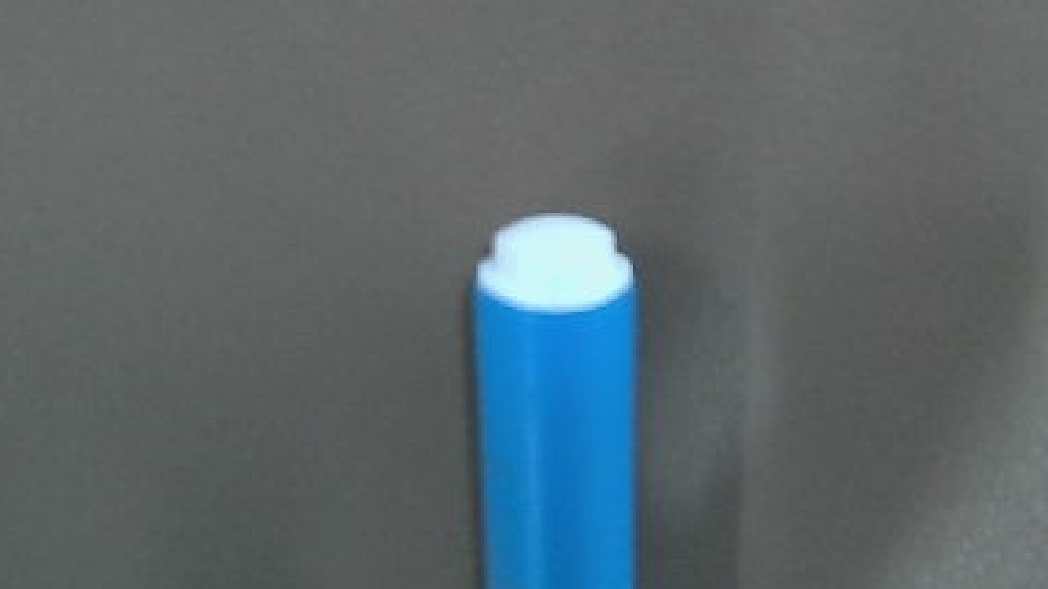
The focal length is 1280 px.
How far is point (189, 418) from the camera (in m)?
0.141
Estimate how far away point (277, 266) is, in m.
0.135
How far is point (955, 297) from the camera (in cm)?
13.0
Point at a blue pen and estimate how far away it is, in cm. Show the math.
Location: (557, 283)
Opposite edges: (485, 550), (631, 550)
Apparent size = 631 - 485 = 146 px
True size ≈ 1.5 cm
Distance from the camera = focal length * true size / apparent size = 1280 * 1.5 / 146 = 13.2 cm
